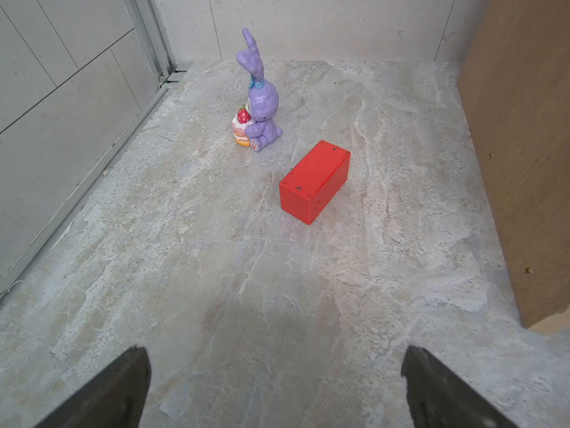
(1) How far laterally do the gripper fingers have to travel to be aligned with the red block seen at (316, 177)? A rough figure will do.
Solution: Right by 3 cm
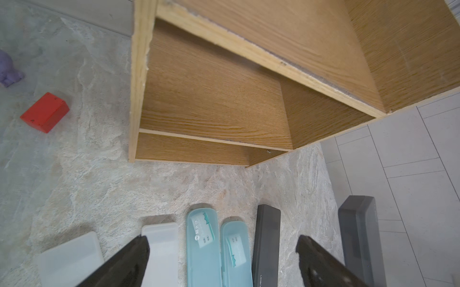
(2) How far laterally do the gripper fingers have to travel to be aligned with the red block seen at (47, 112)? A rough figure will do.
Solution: Left by 30 cm
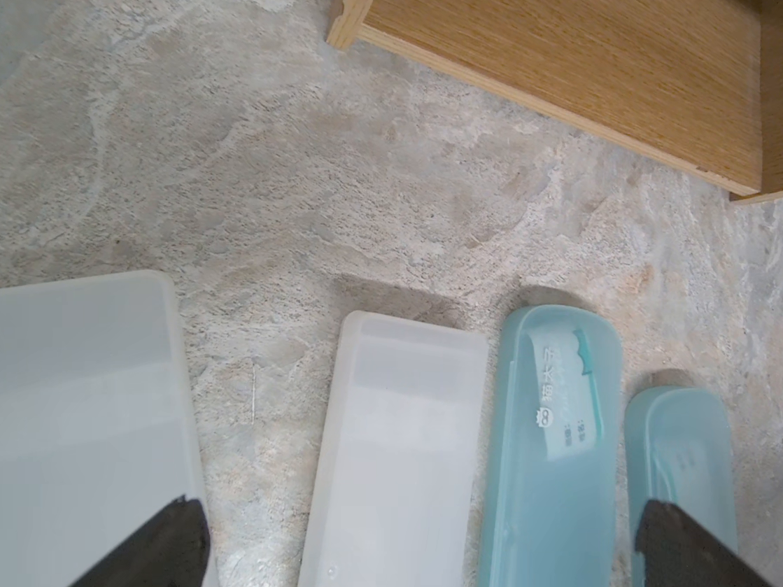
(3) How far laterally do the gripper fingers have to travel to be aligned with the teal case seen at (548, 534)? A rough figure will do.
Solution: Right by 6 cm
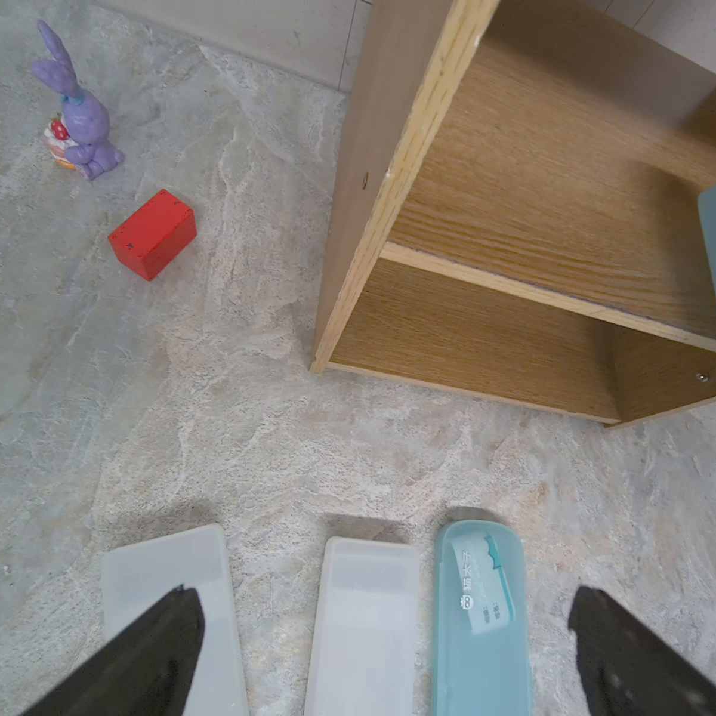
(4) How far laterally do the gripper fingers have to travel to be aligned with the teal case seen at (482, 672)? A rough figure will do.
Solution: Right by 7 cm
